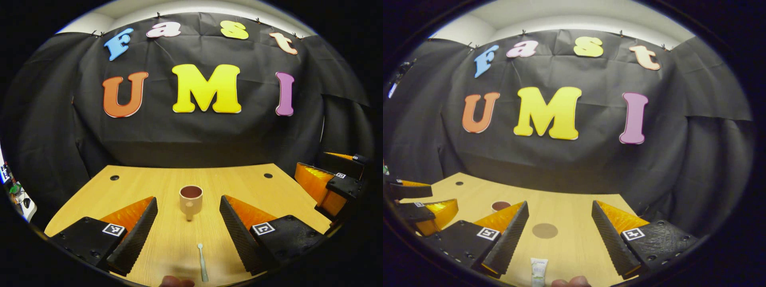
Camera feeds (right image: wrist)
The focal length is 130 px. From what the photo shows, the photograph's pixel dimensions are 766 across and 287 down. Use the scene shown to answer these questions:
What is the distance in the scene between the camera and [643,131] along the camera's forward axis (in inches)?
24.07

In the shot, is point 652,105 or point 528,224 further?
point 652,105

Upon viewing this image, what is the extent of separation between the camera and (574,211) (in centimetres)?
49.5

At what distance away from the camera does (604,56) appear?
0.624 metres

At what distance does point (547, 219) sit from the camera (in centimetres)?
41.6

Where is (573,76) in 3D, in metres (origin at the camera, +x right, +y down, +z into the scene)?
(0.003, -0.429, 0.628)

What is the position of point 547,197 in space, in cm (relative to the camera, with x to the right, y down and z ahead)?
(-13.1, 30.9, 58.1)

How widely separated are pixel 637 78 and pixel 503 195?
104.6 centimetres

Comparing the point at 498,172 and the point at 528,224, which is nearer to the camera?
the point at 528,224

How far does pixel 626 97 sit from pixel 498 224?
0.727m

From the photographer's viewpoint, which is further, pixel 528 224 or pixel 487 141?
pixel 487 141

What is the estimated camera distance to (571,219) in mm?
433

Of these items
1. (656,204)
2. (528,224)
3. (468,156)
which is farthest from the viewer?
(656,204)

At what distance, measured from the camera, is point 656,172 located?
645 millimetres

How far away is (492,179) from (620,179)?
75.3cm

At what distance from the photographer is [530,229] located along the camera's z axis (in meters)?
0.338

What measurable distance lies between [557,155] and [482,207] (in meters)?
0.458

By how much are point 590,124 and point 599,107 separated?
0.109 m

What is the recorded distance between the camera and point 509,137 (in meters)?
0.618

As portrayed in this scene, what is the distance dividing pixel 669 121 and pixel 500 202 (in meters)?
0.974

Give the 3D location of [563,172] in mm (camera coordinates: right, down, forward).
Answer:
(-55, 168, 637)

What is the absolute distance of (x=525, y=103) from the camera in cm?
62.5

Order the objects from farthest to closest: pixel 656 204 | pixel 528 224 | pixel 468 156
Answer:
pixel 656 204 > pixel 468 156 > pixel 528 224
